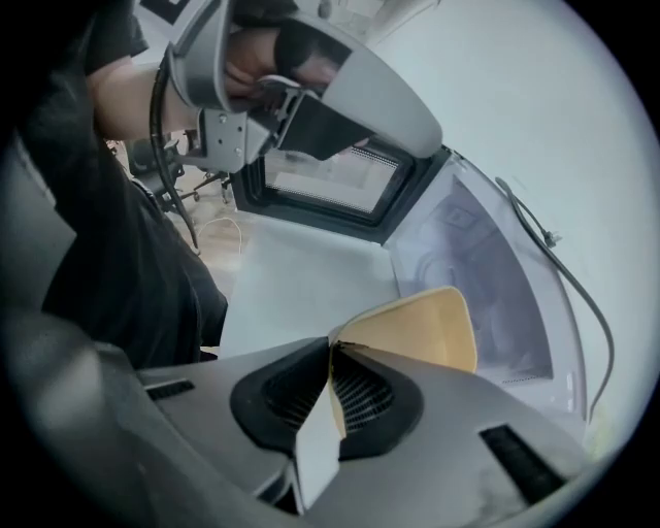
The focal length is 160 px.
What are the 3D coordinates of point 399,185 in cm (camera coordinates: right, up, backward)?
(12.2, 13.5, -24.5)

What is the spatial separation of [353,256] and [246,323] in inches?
9.19

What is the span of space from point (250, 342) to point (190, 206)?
5.336 feet

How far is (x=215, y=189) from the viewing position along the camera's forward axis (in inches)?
48.70

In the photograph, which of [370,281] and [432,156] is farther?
[370,281]

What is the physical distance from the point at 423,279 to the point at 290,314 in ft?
0.91

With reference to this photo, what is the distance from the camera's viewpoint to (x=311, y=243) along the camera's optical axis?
0.31m

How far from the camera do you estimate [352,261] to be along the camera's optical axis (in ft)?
1.04

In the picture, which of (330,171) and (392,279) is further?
(392,279)

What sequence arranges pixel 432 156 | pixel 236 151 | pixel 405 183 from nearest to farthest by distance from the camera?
pixel 236 151 → pixel 432 156 → pixel 405 183

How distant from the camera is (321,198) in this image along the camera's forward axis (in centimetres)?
28.4

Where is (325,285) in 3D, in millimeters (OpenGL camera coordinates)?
(-9, -43, -282)

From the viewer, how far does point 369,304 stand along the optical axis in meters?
0.28

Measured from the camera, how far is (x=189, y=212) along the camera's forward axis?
1.10 m

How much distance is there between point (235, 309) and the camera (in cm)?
22.6

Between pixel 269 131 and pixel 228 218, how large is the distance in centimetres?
140.4

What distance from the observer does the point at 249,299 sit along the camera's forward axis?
0.24 metres

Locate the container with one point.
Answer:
(418, 331)
